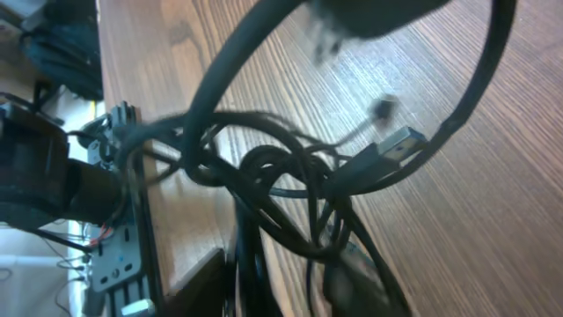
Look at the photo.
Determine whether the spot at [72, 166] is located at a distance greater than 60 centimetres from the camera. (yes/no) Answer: No
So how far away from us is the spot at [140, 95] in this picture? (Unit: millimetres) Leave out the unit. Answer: 426
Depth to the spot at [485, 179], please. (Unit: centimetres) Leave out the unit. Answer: 22.0
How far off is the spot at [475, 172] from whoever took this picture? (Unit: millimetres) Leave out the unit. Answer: 224
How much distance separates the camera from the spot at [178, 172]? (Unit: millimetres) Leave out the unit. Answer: 346
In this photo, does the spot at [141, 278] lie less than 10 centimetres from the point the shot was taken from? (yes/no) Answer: No
